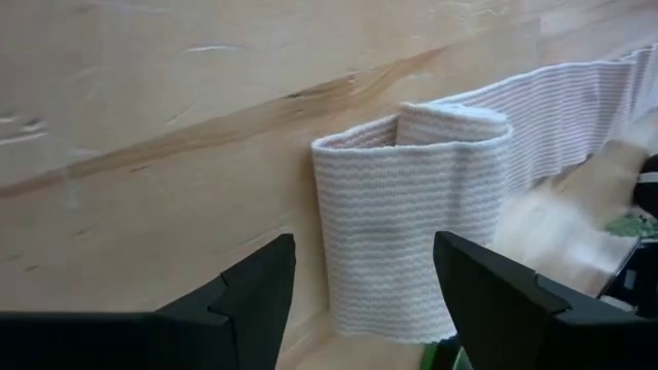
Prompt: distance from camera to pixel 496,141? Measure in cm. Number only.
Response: 12.0

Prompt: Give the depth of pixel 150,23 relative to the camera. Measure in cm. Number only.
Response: 8.2

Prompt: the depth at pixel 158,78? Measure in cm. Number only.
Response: 8.6

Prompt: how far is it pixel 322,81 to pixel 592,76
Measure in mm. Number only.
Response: 252

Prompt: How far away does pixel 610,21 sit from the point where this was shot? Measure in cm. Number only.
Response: 25.2

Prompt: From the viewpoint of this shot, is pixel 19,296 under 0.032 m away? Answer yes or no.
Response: No

